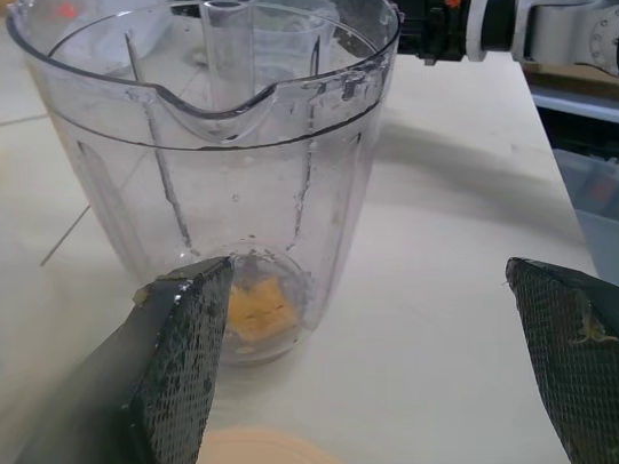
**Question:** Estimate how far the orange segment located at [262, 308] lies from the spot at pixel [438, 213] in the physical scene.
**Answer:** 19.9 cm

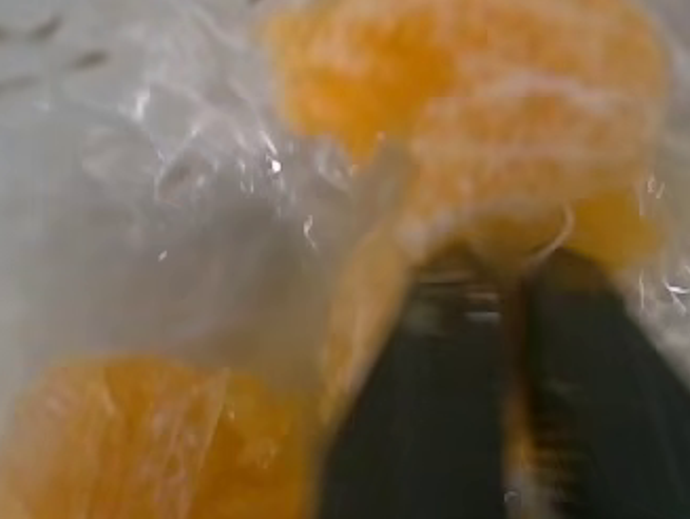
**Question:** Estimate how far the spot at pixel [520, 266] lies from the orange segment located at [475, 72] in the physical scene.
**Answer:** 2.2 cm

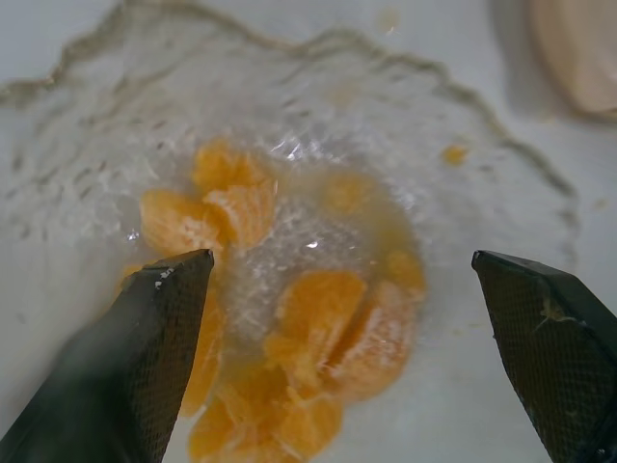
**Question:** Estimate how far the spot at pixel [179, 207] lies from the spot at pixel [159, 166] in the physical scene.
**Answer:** 2.0 cm

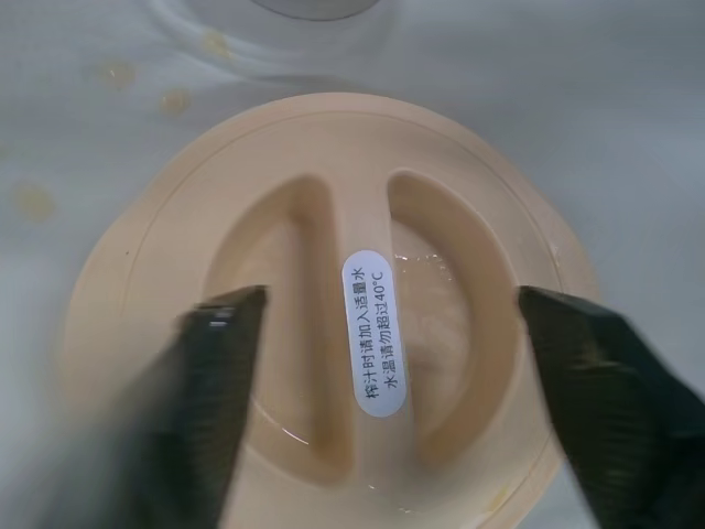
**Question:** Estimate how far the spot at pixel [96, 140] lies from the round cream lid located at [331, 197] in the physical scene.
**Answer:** 7.5 cm

